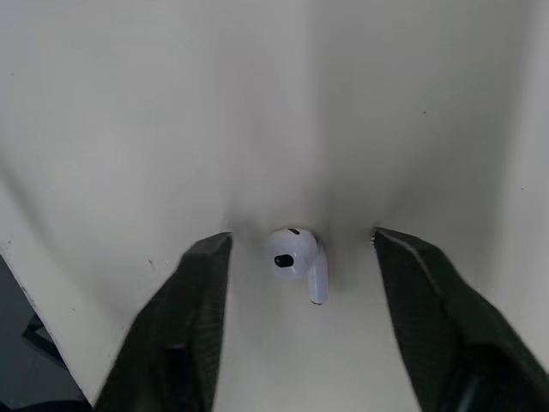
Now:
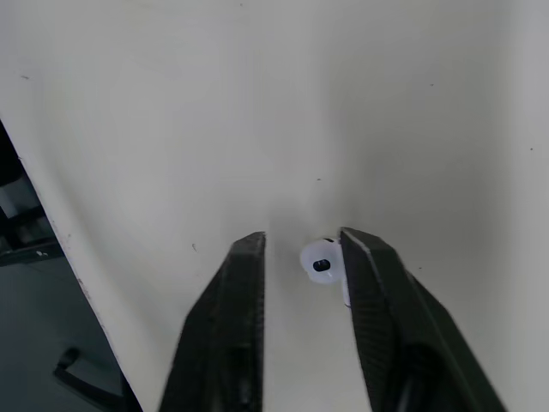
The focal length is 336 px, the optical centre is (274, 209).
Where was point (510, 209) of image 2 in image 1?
[487, 249]
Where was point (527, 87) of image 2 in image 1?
[522, 118]
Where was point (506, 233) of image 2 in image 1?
[479, 275]
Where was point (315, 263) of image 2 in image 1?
moved
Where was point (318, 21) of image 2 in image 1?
[281, 14]
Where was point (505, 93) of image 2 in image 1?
[497, 121]
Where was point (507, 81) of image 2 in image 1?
[500, 109]
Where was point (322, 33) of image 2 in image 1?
[285, 31]
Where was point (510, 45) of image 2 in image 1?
[509, 66]
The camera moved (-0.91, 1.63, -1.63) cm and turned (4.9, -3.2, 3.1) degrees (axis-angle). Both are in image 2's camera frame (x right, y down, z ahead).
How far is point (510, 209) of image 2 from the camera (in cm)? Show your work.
Match in image 1: (487, 249)
Lens distortion: small
With the camera's turn undone = (487, 249) rotated by (-4.9, 3.2, -3.1) degrees = (520, 268)
Parallax in y = 268 - 209 = 59 px
Pixels from centre = 268 - 209 = 59 px
Depth = (focal length · move down - pixels from centre · move ahead) / parallax = (336 · 1.63 - 59 · (-1.63)) / 59 = (547.68 - (-96.17)) / 59 = 643.85 / 59 = 10.9 cm
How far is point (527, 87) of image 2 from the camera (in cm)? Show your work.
Match in image 1: (522, 118)
Lens distortion: too large to triangulate
Depth ≈ 9.6 cm
